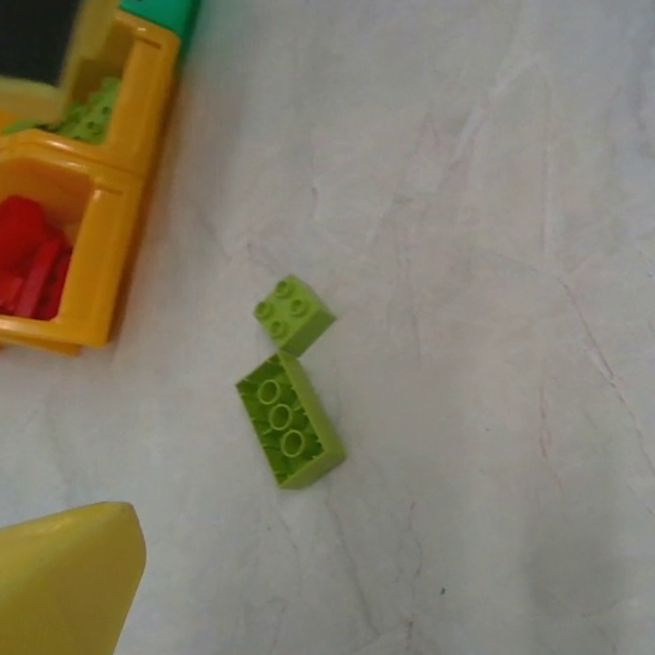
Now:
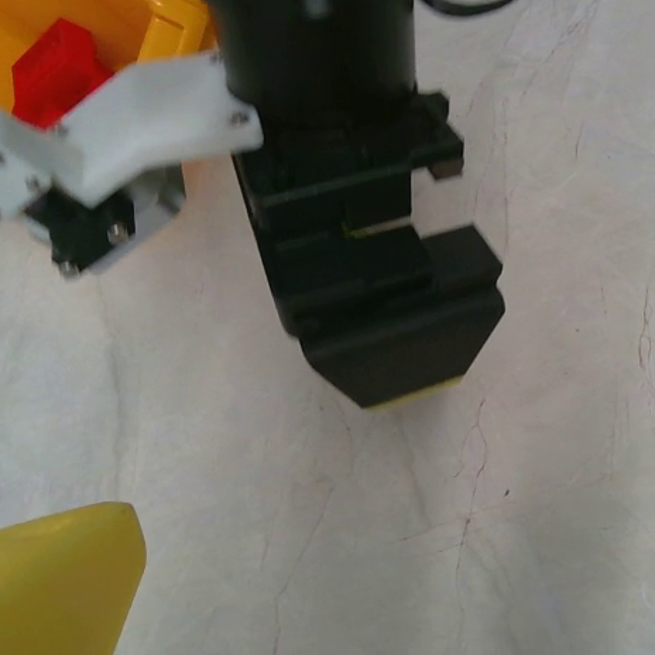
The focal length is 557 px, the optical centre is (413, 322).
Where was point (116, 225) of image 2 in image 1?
moved
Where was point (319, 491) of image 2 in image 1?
[272, 613]
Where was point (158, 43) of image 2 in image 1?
[100, 208]
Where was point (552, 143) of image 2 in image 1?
[448, 264]
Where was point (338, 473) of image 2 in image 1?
[288, 592]
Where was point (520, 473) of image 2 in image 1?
[452, 571]
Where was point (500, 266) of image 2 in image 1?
moved
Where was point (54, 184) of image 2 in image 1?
moved
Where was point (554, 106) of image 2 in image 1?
[446, 233]
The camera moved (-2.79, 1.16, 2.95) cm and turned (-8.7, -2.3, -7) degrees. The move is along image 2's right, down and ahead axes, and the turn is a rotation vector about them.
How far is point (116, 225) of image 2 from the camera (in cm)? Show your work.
Same point in image 1: it moved, so can't triangulate
Estimated depth: about 15.8 cm
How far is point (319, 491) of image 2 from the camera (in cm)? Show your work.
Same point in image 1: (272, 613)
Lens distortion: small
Without the rotation = (272, 613) rotated by (8.7, 2.3, 7) degrees = (276, 494)
Disparity in x = 276 - 319 = -43 px
Pixels from centre = 276 - 413 = -137 px
Depth = (focal length * move right - pixels from centre * move ahead) / disparity = (557 * (-2.79) - (-137) * 2.95) / (-43) = (-1554.03 - (-404.15)) / (-43) = -1149.88 / (-43) = 26.7 cm
